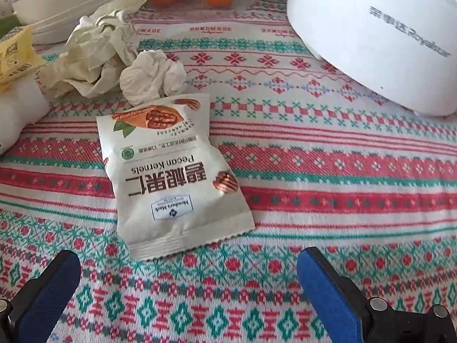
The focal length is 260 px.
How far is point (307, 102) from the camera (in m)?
0.17
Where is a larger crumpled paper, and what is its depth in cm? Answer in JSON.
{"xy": [97, 57], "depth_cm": 16.9}
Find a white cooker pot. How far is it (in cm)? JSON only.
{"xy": [381, 26], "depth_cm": 11.4}
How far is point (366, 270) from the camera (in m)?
0.11
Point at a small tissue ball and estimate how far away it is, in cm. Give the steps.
Location: (152, 76)
Edge pixels: (119, 85), (183, 65)
Apparent span = √((183 − 119)² + (85 − 65)²) = 67 px
Physical span ≈ 4.6 cm
Depth = focal length × physical span ÷ apparent span = 260 × 4.6 ÷ 67 = 17.9 cm
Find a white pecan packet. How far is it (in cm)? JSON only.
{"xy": [173, 175], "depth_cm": 13.6}
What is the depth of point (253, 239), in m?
0.13
